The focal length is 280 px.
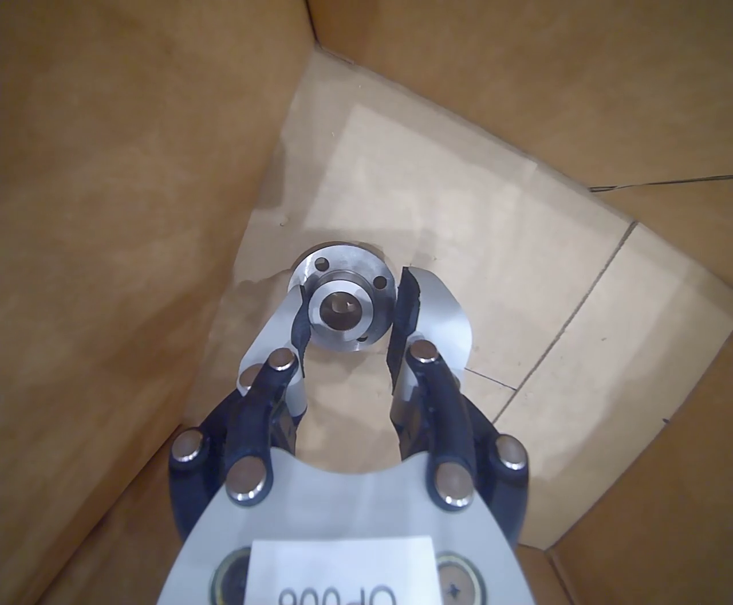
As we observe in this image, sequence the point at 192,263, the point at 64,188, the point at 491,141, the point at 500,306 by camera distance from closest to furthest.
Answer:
the point at 64,188, the point at 192,263, the point at 491,141, the point at 500,306

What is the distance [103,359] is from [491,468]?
104mm

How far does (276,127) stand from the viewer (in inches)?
4.70

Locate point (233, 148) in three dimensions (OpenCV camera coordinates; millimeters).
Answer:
(-41, -50, 93)

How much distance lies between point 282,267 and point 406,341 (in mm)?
78

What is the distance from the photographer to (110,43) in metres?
0.04

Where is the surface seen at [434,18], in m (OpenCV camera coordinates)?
(0.024, -0.080, 0.073)

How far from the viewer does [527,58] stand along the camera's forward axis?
71 mm

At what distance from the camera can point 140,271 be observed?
7.3 centimetres

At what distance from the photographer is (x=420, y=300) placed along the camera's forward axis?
0.339 feet

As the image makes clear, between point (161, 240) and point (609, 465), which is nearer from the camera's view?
point (161, 240)

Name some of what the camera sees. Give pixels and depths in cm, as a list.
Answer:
- box (113, 228): 5.8 cm

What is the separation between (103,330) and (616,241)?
216 millimetres

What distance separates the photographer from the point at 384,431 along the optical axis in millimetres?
166

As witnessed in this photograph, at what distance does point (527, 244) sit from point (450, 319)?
0.240ft

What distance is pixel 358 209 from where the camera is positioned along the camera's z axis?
0.13 m

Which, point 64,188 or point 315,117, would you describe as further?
point 315,117

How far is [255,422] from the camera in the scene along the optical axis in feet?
0.23
